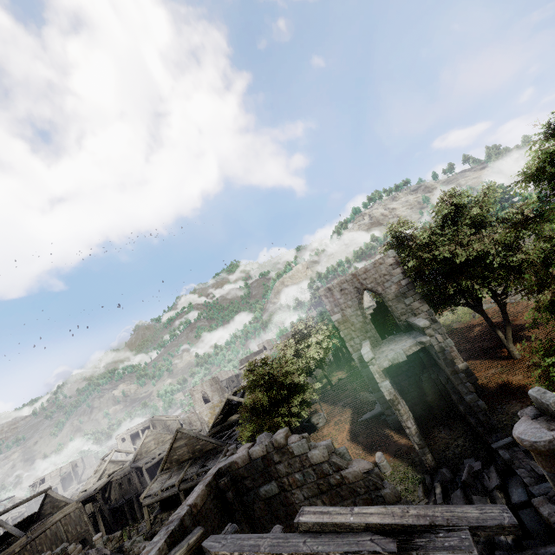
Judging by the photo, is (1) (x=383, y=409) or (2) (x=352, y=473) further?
(1) (x=383, y=409)

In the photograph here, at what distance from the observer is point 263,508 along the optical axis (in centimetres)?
966

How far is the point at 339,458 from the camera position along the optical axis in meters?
9.48

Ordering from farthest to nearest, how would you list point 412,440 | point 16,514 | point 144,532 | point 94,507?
point 16,514
point 94,507
point 144,532
point 412,440

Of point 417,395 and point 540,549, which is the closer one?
point 540,549

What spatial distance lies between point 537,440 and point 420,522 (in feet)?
9.25

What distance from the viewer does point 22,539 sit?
87.9 ft

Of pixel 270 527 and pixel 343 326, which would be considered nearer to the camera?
pixel 270 527

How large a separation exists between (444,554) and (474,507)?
150cm

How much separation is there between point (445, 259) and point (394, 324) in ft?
21.3

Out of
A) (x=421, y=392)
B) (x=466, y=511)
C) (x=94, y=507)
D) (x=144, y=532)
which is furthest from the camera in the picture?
(x=94, y=507)

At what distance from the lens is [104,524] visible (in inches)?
1431

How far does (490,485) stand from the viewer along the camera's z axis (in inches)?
408

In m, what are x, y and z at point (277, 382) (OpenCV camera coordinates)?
(-0.03, 7.61, 20.05)

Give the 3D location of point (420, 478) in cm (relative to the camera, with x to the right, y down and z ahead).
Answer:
(708, 996, 1377)

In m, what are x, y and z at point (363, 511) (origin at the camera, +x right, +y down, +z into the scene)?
(1.92, 5.20, 6.18)

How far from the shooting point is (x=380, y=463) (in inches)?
592

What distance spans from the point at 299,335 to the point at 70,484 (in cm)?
9045

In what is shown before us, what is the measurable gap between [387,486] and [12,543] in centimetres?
4075

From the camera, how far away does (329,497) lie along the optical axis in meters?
9.11

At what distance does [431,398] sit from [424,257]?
859 cm

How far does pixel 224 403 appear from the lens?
117ft

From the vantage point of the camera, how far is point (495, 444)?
11.5 meters
